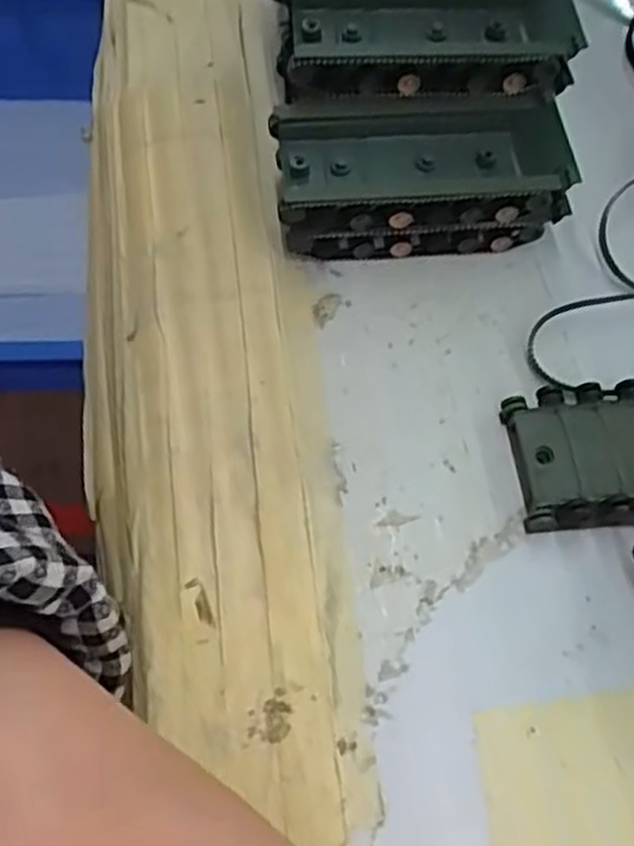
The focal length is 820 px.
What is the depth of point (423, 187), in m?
0.269
